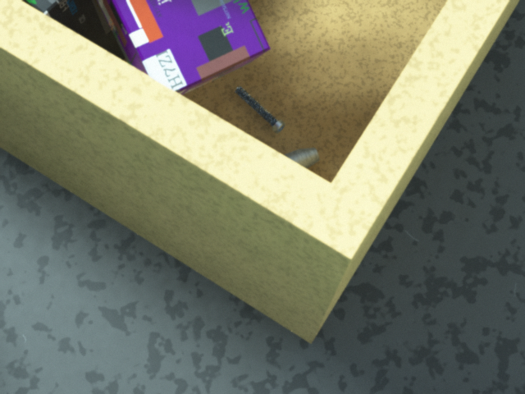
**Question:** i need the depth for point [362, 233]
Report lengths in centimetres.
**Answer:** 16.6 cm

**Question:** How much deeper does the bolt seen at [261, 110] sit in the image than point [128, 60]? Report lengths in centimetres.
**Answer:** 6.8 cm

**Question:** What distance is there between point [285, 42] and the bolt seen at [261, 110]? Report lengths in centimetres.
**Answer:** 3.9 cm

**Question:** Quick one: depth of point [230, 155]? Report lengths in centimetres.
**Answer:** 17.1 cm

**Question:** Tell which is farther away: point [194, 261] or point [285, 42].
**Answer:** Point [285, 42]

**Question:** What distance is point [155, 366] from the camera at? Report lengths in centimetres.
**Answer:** 32.5 cm

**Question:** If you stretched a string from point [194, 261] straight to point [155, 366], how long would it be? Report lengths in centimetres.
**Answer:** 5.0 cm

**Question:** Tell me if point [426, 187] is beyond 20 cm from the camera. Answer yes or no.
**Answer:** Yes

